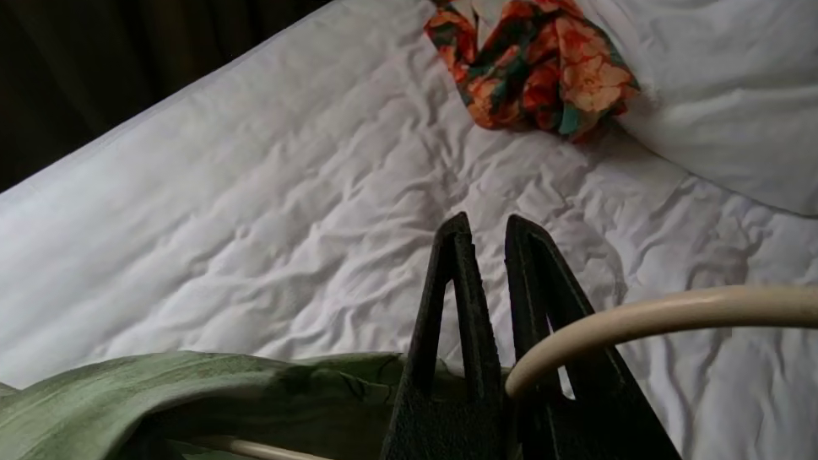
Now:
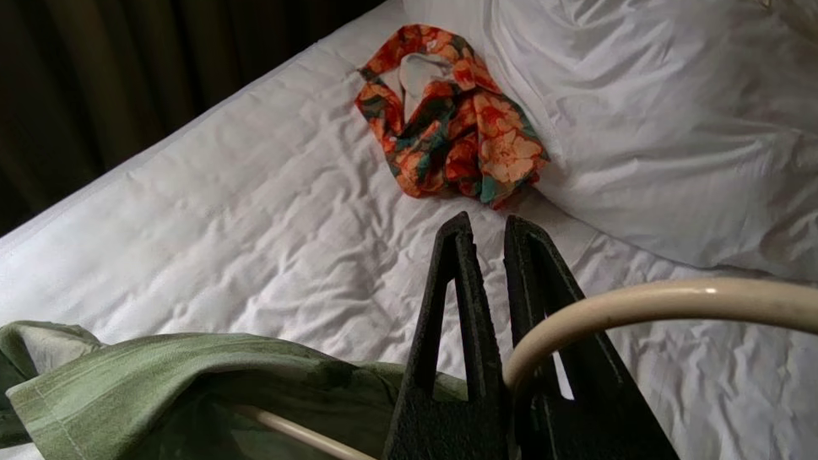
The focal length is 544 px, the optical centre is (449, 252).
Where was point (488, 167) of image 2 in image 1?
[570, 95]
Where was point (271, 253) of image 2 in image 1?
[336, 179]
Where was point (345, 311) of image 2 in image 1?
[413, 242]
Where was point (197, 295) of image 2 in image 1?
[258, 219]
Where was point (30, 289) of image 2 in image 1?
[94, 205]
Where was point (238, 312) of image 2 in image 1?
[300, 238]
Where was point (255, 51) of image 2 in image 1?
out of view
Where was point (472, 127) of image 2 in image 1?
[553, 51]
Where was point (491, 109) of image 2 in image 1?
[575, 33]
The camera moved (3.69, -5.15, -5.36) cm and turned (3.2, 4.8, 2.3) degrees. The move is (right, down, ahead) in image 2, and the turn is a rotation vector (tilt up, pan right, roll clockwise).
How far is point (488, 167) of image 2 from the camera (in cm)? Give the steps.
Same point in image 1: (570, 95)
Lens distortion: small
Without the rotation = (570, 95) rotated by (-3.2, -4.8, -2.3) degrees = (516, 126)
Parallax in y = 126 - 167 = -41 px
Pixels from centre = 126 - 252 = -126 px
Depth = (focal length * move down - pixels from centre * move ahead) / parallax = (544 * (-5.15) - (-126) * (-5.36)) / (-41) = (-2801.6 - 675.36) / (-41) = -3476.96 / (-41) = 84.8 cm
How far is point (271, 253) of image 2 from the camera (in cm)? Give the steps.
Same point in image 1: (336, 179)
Lens distortion: small
Without the rotation = (336, 179) rotated by (-3.2, -4.8, -2.3) degrees = (286, 214)
Parallax in y = 214 - 253 = -39 px
Pixels from centre = 214 - 252 = -38 px
Depth = (focal length * move down - pixels from centre * move ahead) / parallax = (544 * (-5.15) - (-38) * (-5.36)) / (-39) = (-2801.6 - 203.68) / (-39) = -3005.28 / (-39) = 77.1 cm
